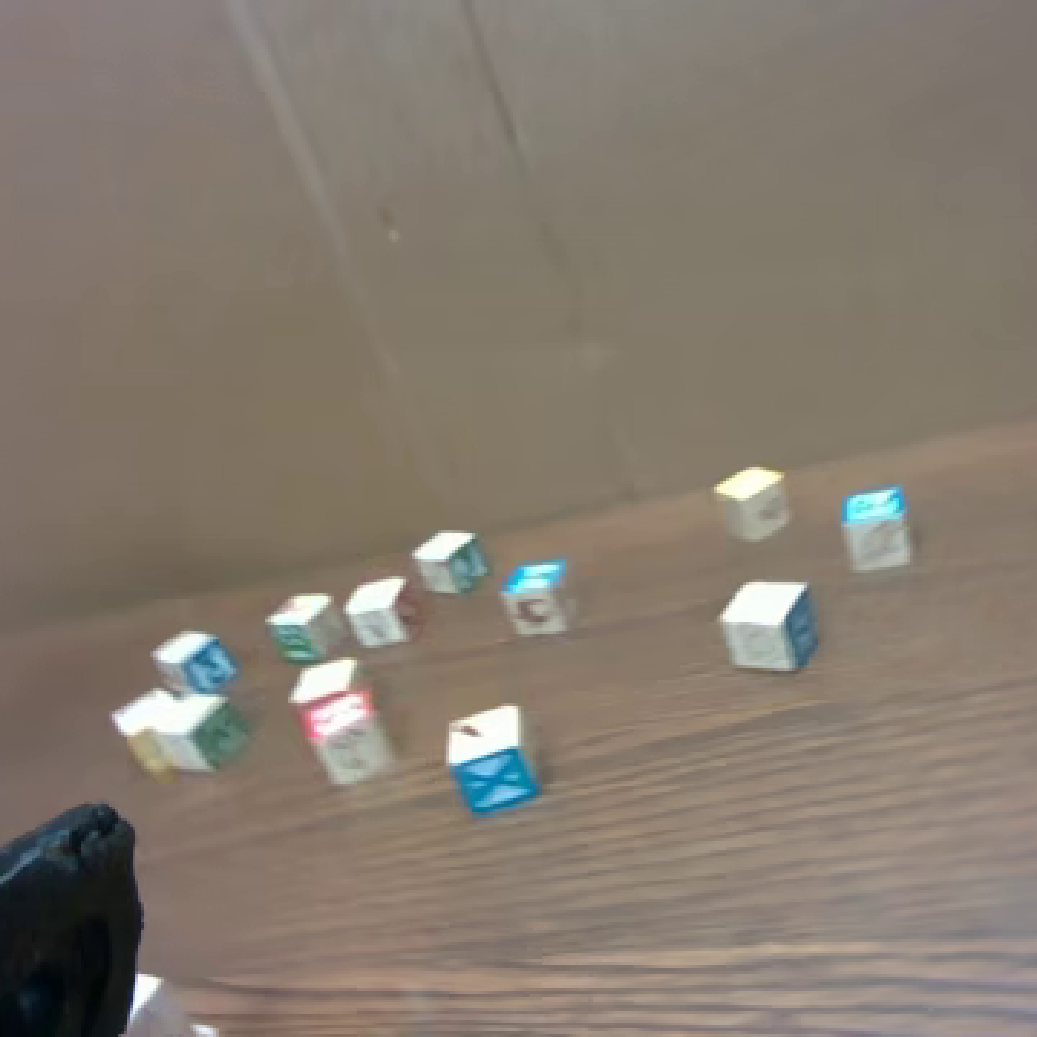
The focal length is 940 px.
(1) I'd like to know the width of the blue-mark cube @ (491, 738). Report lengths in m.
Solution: 0.035 m or so.
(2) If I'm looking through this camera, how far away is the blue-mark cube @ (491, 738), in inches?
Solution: I'd estimate 16.0 in.
